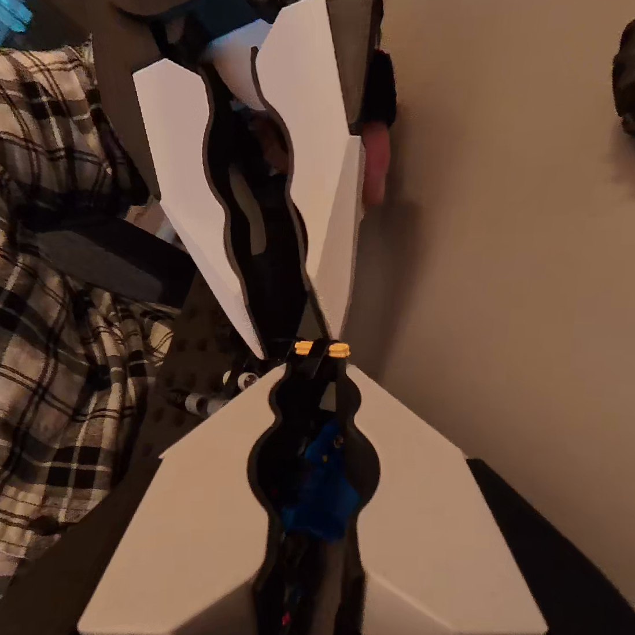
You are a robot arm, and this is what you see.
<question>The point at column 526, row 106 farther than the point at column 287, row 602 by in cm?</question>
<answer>roughly 5.3 centimeters</answer>
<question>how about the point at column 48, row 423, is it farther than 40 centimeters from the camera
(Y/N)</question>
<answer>N</answer>
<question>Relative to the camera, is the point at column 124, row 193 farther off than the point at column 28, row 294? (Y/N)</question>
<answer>Y</answer>
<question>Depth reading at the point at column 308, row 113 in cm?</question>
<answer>roughly 15.9 centimeters</answer>
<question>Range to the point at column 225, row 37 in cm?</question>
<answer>roughly 18.3 centimeters</answer>
